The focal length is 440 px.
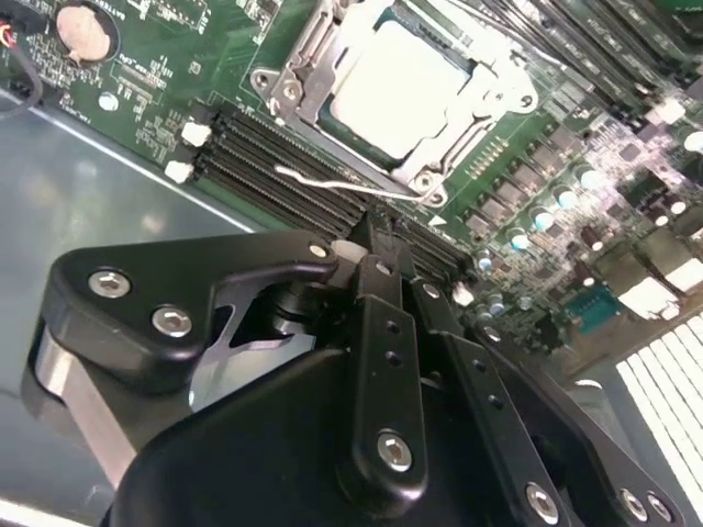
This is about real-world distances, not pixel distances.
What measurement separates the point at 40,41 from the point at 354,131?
133 millimetres

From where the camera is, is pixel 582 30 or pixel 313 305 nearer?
pixel 313 305

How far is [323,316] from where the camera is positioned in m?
0.112

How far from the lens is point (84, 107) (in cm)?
19.1

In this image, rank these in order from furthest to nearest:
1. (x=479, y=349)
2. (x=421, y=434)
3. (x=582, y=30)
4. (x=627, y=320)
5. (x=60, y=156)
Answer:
(x=627, y=320) > (x=60, y=156) > (x=582, y=30) > (x=479, y=349) > (x=421, y=434)

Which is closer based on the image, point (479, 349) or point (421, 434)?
point (421, 434)

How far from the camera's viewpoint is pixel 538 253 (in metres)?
0.222

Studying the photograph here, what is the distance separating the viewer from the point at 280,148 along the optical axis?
0.194 m

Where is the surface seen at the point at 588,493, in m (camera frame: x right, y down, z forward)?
(0.045, 0.044, 0.081)

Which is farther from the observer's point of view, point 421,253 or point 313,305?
point 421,253

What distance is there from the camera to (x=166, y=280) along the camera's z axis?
0.077 m

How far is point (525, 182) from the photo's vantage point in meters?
0.193

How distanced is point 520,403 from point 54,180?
0.706 ft

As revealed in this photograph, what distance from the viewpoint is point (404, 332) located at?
0.092 metres

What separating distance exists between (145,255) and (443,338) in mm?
65

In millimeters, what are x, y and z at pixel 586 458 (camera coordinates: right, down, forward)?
(47, 39, 86)

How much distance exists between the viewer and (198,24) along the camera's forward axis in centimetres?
16.9

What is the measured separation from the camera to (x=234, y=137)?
190 millimetres

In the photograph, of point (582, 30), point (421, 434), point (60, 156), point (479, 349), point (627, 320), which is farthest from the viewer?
point (627, 320)

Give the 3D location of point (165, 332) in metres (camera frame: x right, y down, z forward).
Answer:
(-0.029, 0.011, 0.068)

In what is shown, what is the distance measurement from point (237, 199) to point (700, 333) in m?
0.218

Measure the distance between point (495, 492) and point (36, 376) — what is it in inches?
3.08

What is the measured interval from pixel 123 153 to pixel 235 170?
52mm
